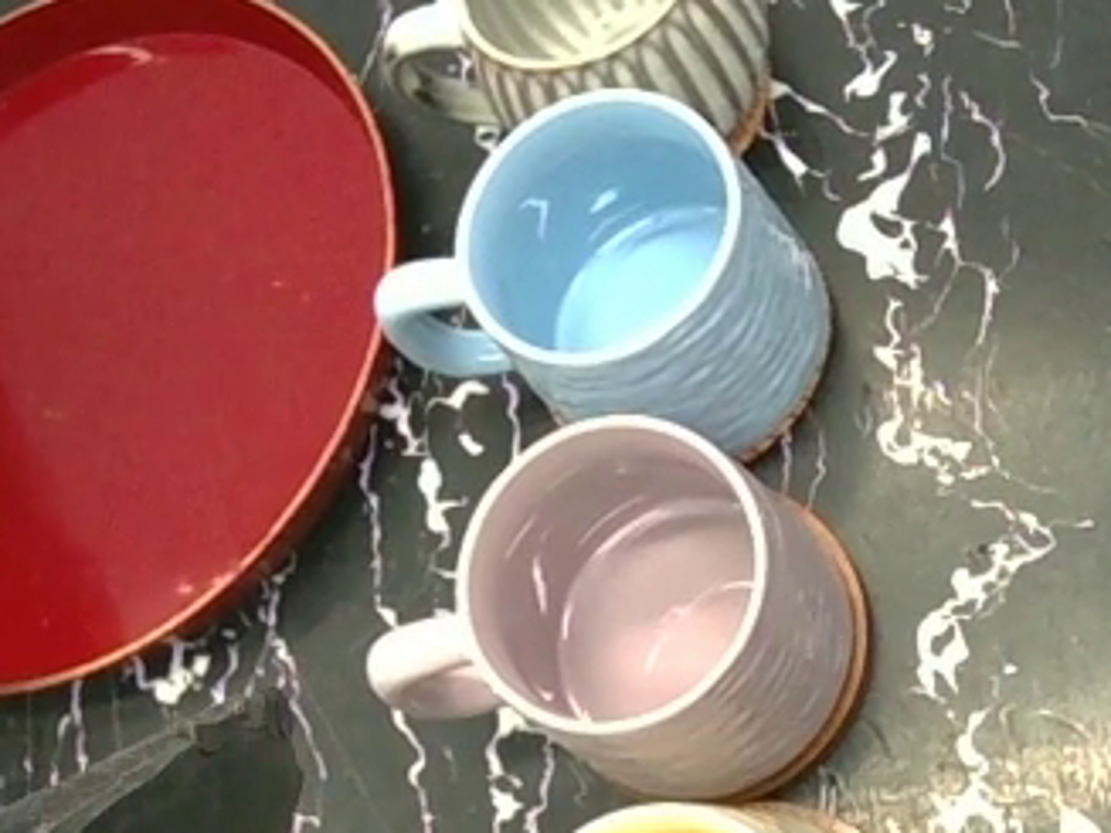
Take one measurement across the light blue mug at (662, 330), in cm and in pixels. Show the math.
Real size ≈ 12.5 cm
Opposite edges: (480, 172), (780, 432)
Size in pixels = sqrt((780 - 480)^2 + (432 - 172)^2) = 397 px
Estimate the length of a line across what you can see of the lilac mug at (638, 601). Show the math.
Real size ≈ 9.6 cm
Opposite edges: (585, 759), (694, 437)
Size in pixels = sqrt((694 - 585)^2 + (759 - 437)^2) = 340 px
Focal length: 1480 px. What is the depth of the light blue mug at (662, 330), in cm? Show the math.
Distance = focal length * real size / size in pixels = 1480 * 12.5 / 397 = 46.6 cm
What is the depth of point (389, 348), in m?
0.538
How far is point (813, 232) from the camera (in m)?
0.523
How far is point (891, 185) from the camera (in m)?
0.520
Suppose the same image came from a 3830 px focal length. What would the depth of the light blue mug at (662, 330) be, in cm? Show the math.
Distance = focal length * real size / size in pixels = 3830 * 12.5 / 397 = 120.6 cm
